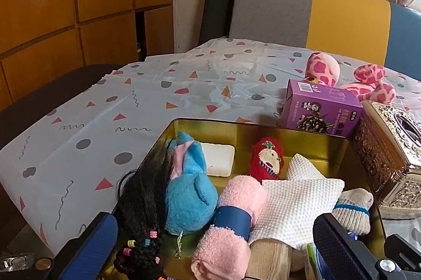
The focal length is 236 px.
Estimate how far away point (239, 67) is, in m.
0.66
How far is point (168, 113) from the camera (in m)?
0.47
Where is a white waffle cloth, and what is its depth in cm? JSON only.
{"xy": [297, 207], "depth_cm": 22.8}
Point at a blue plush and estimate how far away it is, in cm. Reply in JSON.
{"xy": [188, 203], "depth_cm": 21.0}
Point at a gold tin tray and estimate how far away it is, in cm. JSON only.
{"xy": [255, 129], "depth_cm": 34.5}
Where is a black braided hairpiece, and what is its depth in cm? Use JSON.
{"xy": [144, 222], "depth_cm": 20.9}
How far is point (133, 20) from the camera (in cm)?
108.1
